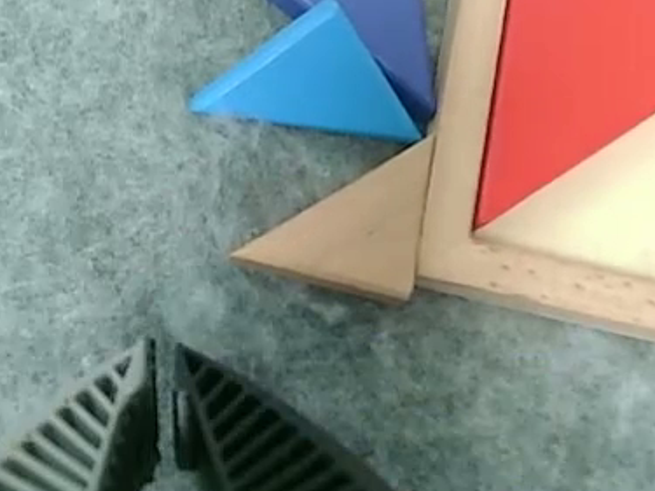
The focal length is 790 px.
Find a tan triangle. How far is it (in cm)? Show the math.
Location: (358, 229)
Endpoints: (331, 195), (392, 300)
Span in pixels = sqrt((392 - 331)^2 + (300 - 195)^2) = 121 px
Actual span: about 2.4 cm
Distance = focal length * actual span / span in pixels = 790 * 2.4 / 121 = 15.7 cm
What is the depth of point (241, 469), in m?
0.10
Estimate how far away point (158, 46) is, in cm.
15.7
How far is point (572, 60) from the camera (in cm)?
16.1
